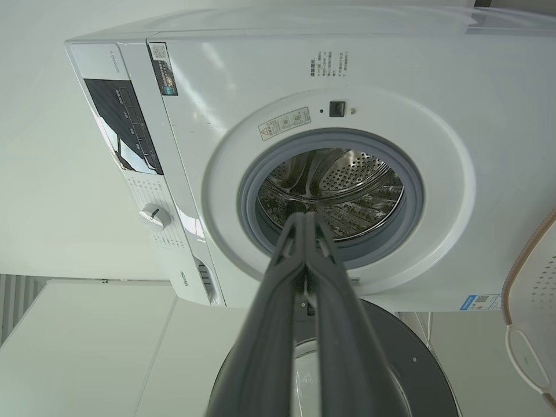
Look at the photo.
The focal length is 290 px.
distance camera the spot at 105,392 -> Roughly 1141mm.
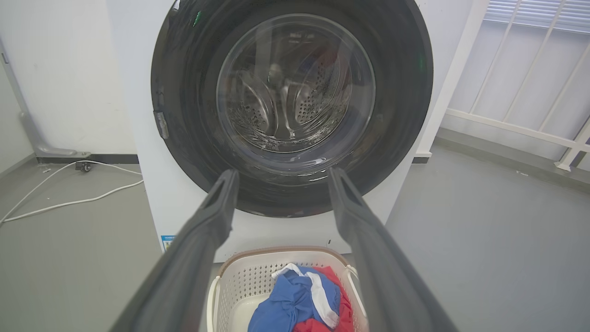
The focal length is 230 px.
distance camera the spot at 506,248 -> Roughly 809mm.
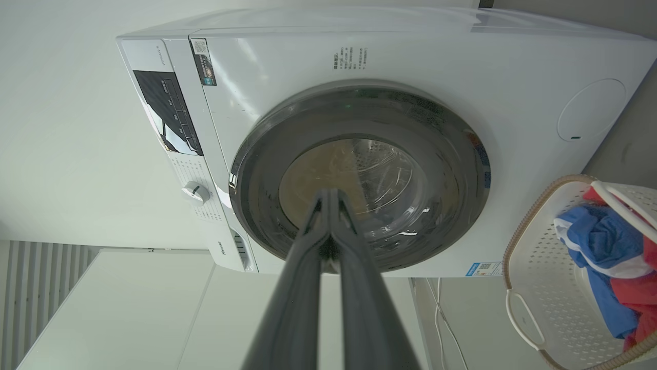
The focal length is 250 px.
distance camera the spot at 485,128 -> Roughly 424mm.
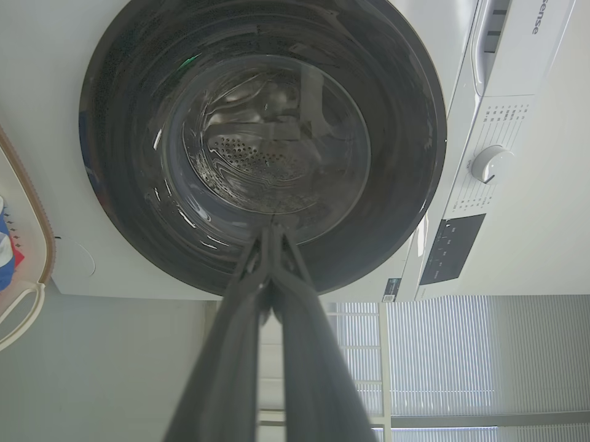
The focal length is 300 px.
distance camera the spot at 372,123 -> Roughly 411mm.
